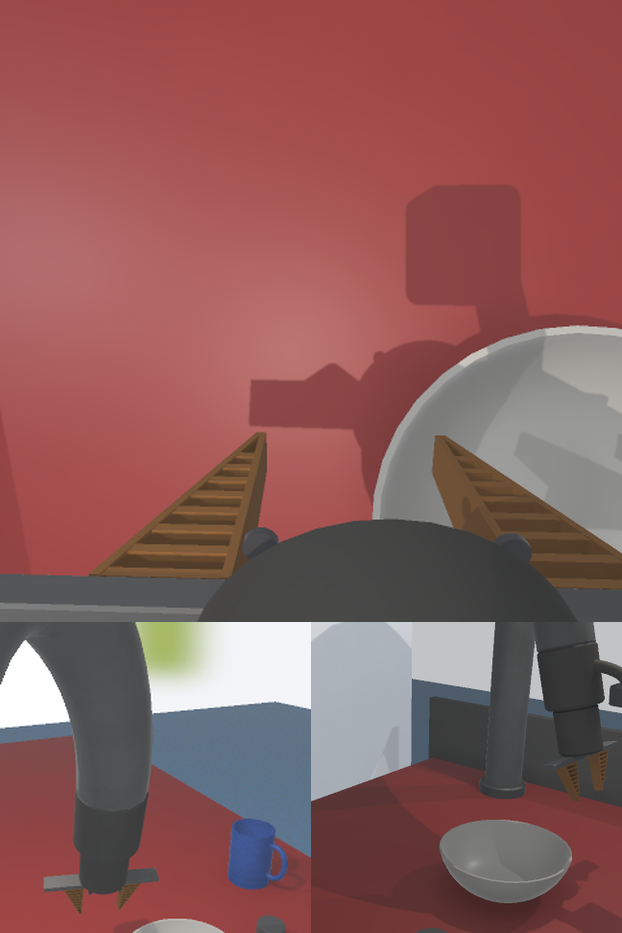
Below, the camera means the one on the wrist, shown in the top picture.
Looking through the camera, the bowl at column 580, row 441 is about 22 centimeters away.
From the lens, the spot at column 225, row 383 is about 24 centimeters away.
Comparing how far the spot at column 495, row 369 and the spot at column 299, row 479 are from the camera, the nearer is the spot at column 495, row 369.
